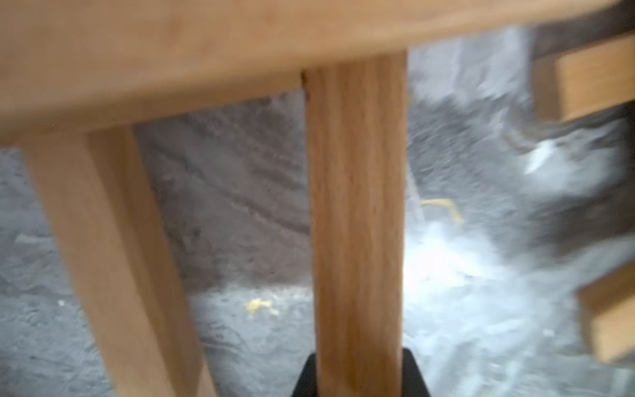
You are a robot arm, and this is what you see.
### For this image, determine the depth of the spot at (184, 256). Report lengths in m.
0.111 m.

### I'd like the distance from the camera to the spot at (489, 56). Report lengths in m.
0.095 m.

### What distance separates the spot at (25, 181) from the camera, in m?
0.102 m.

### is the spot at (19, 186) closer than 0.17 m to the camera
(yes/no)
Yes.

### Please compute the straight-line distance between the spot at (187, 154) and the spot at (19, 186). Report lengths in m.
0.044 m.

